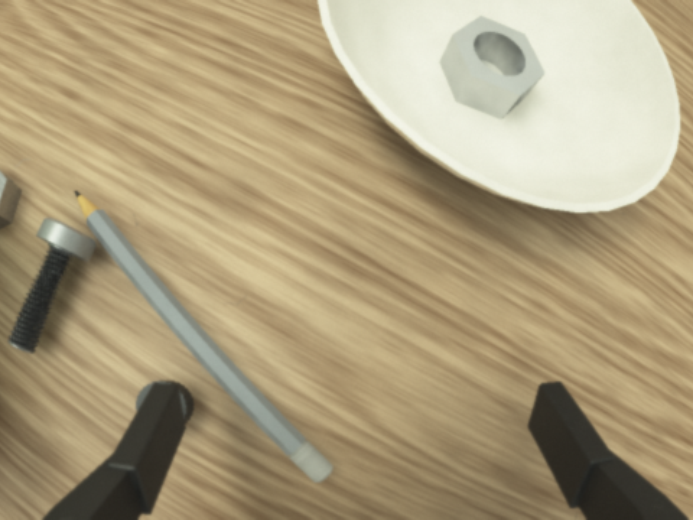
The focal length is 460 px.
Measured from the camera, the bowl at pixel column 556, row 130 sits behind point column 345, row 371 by 1.3 in.
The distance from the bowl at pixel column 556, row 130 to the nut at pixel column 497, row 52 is 1.8 in.
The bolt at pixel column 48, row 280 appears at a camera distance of 5.5 in.
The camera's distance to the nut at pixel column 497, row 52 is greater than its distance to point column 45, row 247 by 1.4 in.
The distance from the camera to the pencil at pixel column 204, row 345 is 5.8 in.
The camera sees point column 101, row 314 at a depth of 6.0 in.
